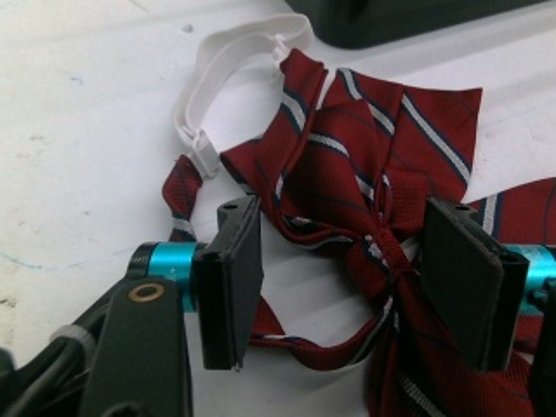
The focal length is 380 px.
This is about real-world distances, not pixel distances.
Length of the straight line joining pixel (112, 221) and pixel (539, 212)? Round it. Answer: About 14 cm
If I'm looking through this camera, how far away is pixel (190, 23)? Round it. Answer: About 19 cm
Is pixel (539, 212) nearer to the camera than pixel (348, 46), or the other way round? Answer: Pixel (539, 212)
